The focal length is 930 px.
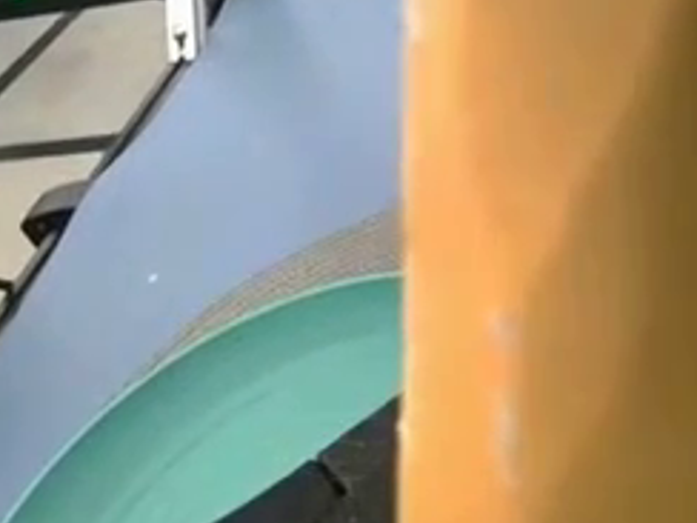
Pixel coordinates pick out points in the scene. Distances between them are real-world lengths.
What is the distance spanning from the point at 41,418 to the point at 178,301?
0.08m

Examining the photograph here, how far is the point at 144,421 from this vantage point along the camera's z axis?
377 mm

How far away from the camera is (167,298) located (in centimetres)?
47.9

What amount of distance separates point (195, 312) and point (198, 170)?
0.13m

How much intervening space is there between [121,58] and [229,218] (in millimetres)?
2453

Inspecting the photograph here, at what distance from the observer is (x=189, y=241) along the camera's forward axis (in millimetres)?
511

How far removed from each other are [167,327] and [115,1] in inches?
17.31

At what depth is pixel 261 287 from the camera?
1.504ft

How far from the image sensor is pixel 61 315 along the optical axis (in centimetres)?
49.7

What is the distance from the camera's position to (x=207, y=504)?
0.36 m

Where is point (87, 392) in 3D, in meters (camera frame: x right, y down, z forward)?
(-0.111, 0.057, 0.446)

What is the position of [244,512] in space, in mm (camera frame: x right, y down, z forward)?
(-7, 18, 69)

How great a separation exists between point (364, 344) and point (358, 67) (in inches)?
10.54

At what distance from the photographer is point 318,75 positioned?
604 mm

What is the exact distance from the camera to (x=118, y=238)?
0.54 m

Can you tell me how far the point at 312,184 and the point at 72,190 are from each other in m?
0.16

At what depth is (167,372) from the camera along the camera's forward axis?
14.84 inches

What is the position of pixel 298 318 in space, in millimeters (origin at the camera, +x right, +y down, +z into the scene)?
(-18, 22, 382)
